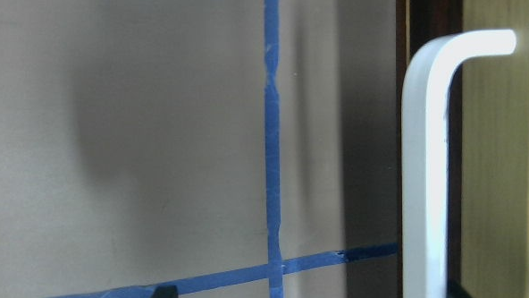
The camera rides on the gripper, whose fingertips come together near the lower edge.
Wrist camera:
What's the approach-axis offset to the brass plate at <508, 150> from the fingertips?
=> about 0.6 cm
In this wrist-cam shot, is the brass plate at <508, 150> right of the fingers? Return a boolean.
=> true
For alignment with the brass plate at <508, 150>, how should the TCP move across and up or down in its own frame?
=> 8.0 cm to the right / 5.5 cm up
